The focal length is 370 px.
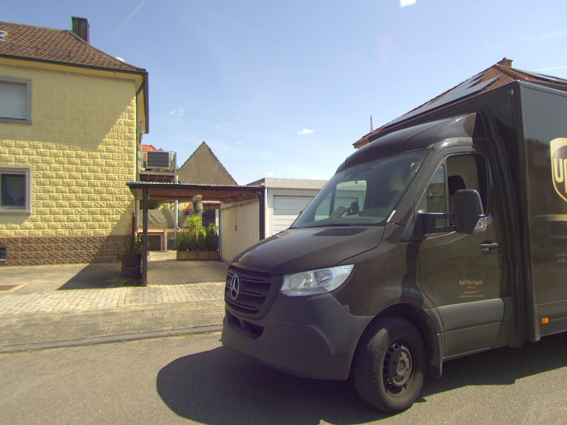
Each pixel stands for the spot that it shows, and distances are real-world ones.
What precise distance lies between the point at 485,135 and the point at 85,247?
12.8 m

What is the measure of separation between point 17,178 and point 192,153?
15.6 metres

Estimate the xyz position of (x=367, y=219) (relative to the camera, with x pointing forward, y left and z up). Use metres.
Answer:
(3.48, -0.78, -0.06)

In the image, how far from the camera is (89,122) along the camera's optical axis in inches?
508

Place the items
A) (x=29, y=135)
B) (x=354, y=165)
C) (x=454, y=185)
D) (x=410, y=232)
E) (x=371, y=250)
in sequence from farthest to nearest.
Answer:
(x=29, y=135) > (x=354, y=165) > (x=454, y=185) > (x=410, y=232) > (x=371, y=250)

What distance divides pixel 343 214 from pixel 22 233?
12335 millimetres

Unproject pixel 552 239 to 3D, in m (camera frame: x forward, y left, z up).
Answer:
(3.71, -2.64, -0.26)

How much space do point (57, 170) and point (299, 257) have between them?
1239cm

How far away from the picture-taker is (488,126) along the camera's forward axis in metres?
3.85

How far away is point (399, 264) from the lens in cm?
305

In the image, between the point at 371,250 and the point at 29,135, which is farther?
the point at 29,135

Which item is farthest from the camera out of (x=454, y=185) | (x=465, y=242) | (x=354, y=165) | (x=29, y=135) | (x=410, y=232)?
(x=29, y=135)

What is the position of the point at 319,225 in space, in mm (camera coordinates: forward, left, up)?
(3964, -379, -131)

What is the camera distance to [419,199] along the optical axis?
3.27 m

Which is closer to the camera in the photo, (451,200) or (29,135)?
(451,200)

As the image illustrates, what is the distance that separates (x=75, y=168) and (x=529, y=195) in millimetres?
13306

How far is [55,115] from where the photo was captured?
12.6m

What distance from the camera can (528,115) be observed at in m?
3.68

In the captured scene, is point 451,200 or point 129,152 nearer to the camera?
point 451,200

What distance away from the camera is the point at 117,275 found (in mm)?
9450

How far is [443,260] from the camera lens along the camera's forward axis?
10.7 feet

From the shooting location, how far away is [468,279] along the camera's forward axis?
3414mm

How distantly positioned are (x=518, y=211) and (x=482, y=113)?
3.47 ft
